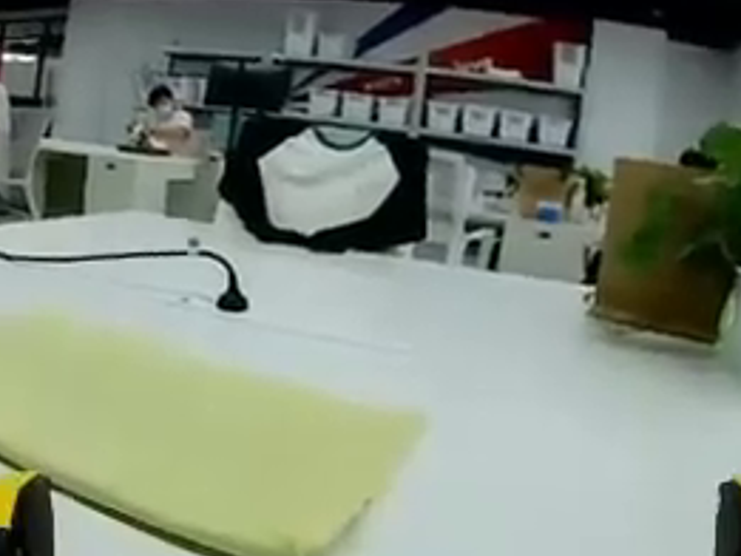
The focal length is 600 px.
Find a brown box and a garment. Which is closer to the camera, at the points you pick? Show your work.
Brown box: at (671, 296), depth: about 81.6 cm
Garment: at (313, 188), depth: about 131.2 cm
Comparison: 81.6 < 131.2
Closer: brown box
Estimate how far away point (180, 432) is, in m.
0.344
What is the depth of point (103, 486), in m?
0.269
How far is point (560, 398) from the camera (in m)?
0.517
